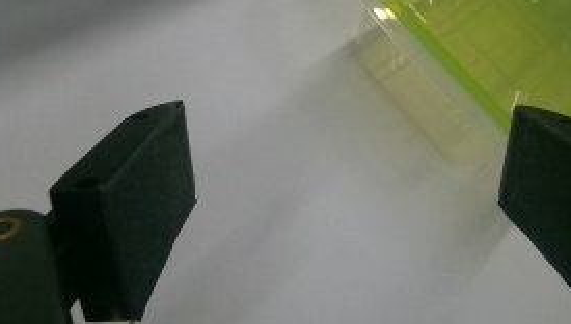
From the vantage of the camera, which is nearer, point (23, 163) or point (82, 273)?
point (82, 273)

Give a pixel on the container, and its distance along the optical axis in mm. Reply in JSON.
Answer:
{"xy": [515, 9], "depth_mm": 192}

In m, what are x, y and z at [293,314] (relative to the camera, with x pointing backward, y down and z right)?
(-0.158, 0.053, 0.003)

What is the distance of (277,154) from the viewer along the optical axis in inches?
7.16

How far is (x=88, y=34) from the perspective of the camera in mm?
182

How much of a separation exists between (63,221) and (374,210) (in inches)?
5.10

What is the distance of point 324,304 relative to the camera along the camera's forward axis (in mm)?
163

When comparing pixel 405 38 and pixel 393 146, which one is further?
pixel 393 146

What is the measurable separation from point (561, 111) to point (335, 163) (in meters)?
0.10

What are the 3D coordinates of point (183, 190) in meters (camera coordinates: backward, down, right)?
(-0.104, 0.006, -0.023)

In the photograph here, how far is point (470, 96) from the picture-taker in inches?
6.17

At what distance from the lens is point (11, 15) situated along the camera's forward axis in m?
0.18

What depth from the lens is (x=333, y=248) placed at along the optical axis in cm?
17.2

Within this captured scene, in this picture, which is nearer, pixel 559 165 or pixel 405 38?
pixel 559 165

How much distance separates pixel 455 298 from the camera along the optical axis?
0.576 feet

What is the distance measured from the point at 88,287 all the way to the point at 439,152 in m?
0.16

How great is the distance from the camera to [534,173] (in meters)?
0.09

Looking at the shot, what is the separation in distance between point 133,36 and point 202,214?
0.265 feet
